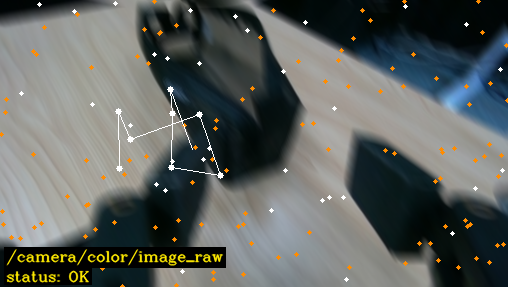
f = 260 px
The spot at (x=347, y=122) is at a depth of 261 millimeters.
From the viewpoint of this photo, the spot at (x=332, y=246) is 175 millimeters away.
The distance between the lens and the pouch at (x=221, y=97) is 165 millimeters.
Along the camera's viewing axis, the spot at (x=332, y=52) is 356 millimeters out.
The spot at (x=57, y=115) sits 237 millimeters from the camera.
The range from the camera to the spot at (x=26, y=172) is 195 millimeters.
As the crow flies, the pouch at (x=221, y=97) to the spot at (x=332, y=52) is 250 millimeters.
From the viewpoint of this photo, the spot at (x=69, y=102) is 250 millimeters away.
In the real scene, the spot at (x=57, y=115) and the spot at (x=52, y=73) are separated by 75 millimeters, point to point.
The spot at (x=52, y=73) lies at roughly 279 millimeters from the camera.
